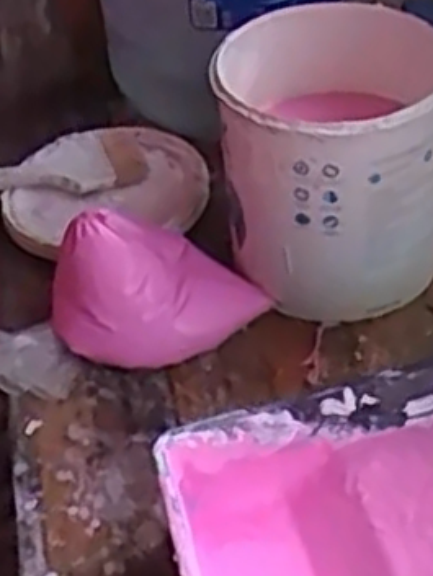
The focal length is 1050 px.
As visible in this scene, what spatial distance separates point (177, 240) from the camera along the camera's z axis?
2.804 ft

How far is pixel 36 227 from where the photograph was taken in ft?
3.054

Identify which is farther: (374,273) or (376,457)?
(374,273)

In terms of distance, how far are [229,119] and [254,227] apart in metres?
0.089

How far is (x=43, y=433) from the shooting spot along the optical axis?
2.519 ft

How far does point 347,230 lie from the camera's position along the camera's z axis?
760mm

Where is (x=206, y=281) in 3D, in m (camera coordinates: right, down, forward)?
(-0.007, -0.005, 0.831)

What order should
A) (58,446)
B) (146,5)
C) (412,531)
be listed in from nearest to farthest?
1. (412,531)
2. (58,446)
3. (146,5)

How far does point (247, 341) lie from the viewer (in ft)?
2.672

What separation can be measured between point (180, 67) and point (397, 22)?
237 millimetres

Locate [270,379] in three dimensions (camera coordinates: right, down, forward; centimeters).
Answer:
(4.0, 6.8, 78.0)

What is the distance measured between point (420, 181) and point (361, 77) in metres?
0.124

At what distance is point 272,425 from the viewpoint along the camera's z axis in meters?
0.657

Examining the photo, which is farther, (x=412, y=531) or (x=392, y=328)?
(x=392, y=328)

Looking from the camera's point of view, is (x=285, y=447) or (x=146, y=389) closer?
(x=285, y=447)

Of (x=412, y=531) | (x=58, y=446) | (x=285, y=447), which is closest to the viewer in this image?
(x=412, y=531)

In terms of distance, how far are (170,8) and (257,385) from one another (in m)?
0.360

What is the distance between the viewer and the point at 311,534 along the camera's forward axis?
656 mm

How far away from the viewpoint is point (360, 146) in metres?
0.713

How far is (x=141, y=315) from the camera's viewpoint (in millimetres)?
781

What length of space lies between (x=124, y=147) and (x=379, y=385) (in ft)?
1.386

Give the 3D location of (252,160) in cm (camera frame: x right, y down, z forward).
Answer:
(2.6, -9.3, 76.0)

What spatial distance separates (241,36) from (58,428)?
32.8cm
